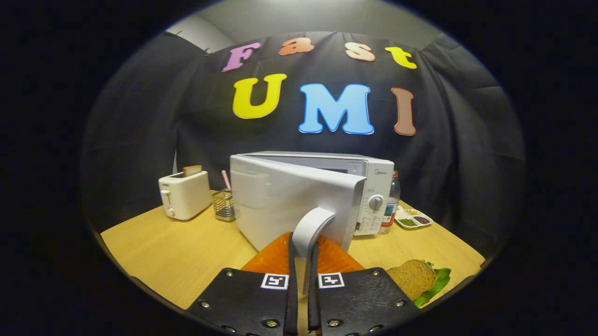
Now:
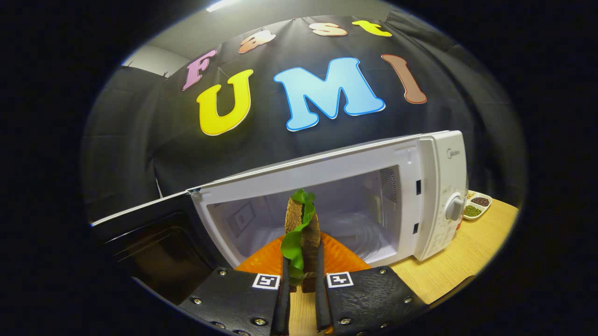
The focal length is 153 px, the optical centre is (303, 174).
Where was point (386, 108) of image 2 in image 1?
[374, 133]
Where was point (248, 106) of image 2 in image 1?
[275, 104]
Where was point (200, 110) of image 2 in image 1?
[235, 95]
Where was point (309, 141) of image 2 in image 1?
[311, 142]
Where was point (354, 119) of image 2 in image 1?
[348, 136]
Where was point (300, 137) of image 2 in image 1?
[306, 138]
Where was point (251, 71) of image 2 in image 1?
[285, 76]
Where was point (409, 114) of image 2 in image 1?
[391, 142]
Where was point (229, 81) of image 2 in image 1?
[265, 78]
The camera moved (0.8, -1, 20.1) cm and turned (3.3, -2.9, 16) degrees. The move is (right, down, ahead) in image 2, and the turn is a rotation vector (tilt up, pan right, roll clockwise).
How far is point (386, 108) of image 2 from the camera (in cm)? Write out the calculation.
In image 1: (374, 133)
Lens distortion: too large to triangulate
Estimated depth ≈ 42.6 cm
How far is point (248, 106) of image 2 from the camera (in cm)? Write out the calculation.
In image 1: (275, 104)
Lens distortion: too large to triangulate
Estimated depth ≈ 49.8 cm
